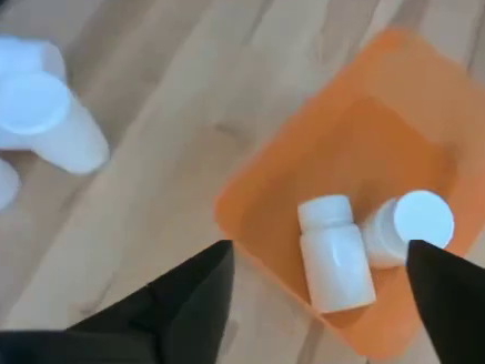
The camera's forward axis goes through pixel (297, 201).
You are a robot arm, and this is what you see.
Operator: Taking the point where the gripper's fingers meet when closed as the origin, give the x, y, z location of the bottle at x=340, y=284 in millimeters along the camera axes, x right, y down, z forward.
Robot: [17, 32, 106]
